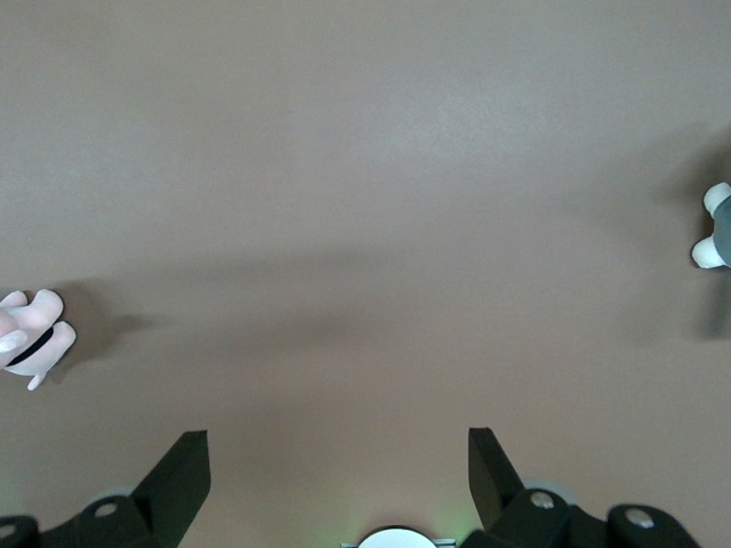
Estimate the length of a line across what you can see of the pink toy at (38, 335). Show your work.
Actual size ≈ 13.9 cm
Edge pixels: (38, 292), (38, 385)
Apparent size = 385 - 292 = 93 px
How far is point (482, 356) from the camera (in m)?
0.636
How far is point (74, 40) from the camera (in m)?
0.567
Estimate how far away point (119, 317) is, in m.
0.645
